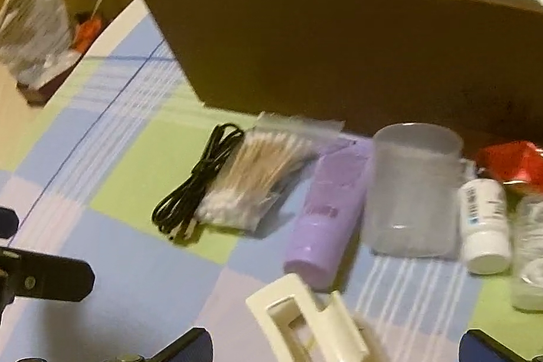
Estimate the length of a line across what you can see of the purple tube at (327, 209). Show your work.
Physical size ≈ 3.3 cm
Edges: (304, 201), (358, 220)
Apparent size = √((358 - 304)² + (220 - 201)²) = 57 px
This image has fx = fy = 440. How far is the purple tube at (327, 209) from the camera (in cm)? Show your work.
Depth = focal length · physical size / apparent size = 440 · 3.3 / 57 = 25.5 cm
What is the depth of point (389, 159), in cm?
25.2
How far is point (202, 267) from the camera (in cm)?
26.0
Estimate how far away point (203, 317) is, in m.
0.242
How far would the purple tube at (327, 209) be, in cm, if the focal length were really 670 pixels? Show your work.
Depth = focal length · physical size / apparent size = 670 · 3.3 / 57 = 38.8 cm
